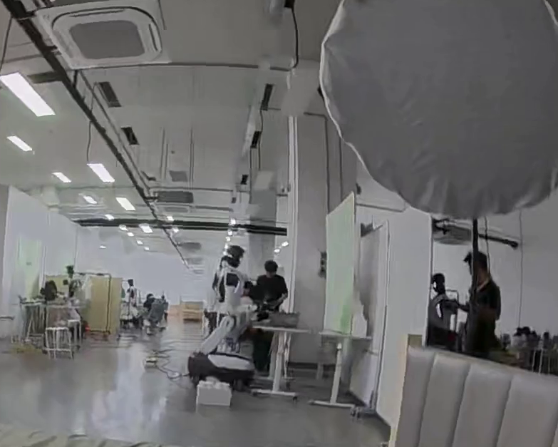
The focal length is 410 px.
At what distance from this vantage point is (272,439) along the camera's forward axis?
2582 millimetres

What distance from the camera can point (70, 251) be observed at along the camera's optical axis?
23.458 ft

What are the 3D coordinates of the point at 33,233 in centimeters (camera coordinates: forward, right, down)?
(671.4, -453.7, -1.8)

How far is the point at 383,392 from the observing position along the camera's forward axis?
328.4cm

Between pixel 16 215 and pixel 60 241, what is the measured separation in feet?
3.615

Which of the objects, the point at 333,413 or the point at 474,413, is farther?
the point at 333,413

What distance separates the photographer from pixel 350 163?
21.920ft

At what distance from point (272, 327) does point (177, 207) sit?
453.4 centimetres

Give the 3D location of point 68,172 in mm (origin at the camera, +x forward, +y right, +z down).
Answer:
(7313, -3997, -1187)

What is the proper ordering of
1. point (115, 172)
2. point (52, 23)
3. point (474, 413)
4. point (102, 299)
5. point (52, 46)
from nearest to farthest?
point (474, 413) → point (52, 23) → point (52, 46) → point (102, 299) → point (115, 172)

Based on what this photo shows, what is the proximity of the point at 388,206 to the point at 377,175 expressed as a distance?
19.279 ft

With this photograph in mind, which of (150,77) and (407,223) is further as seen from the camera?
(150,77)

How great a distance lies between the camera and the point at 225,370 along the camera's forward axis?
3.849 m

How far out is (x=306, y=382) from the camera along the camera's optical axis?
15.466 ft

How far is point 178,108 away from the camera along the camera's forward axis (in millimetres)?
7770

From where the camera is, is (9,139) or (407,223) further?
(9,139)

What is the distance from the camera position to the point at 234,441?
2.432 m

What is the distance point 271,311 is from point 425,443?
3569mm

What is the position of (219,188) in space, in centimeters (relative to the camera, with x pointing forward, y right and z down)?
(827.5, -117.6, -71.5)

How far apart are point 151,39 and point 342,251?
284.2 centimetres

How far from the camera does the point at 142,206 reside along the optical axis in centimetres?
777.9

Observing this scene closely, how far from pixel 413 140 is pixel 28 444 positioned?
144.9 centimetres

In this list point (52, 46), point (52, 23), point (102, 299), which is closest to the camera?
point (52, 23)
